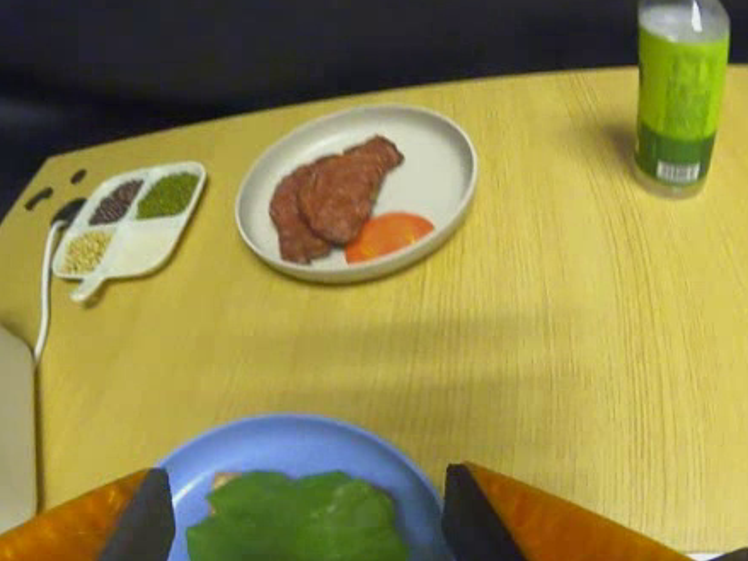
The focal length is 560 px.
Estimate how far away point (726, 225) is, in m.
0.330
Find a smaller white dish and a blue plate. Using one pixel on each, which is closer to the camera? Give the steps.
Smaller white dish: pixel (428, 186), depth ≈ 45.9 cm
Blue plate: pixel (276, 442), depth ≈ 31.9 cm
Depths: 31.9 < 45.9
Answer: blue plate
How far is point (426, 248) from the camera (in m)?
0.391
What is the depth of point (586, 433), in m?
0.276
